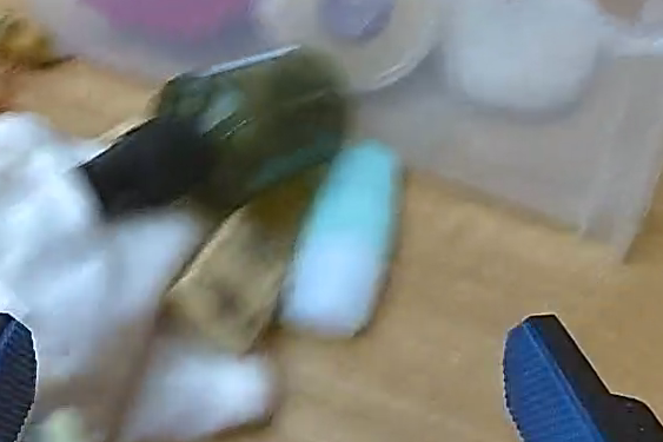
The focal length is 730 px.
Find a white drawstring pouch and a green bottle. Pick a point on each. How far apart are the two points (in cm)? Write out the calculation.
White drawstring pouch: at (18, 237), depth ≈ 14.3 cm
Green bottle: at (233, 130), depth ≈ 19.3 cm
Offset across the image ≈ 4.8 cm
Depth offset = 19.3 - 14.3 = 5.0 cm
Total distance = √(offset across the image² + depth offset²) = √(4.8² + 5.0²) = 6.9 cm
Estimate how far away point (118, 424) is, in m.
0.158
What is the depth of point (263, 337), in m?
0.192
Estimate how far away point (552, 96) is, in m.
0.193
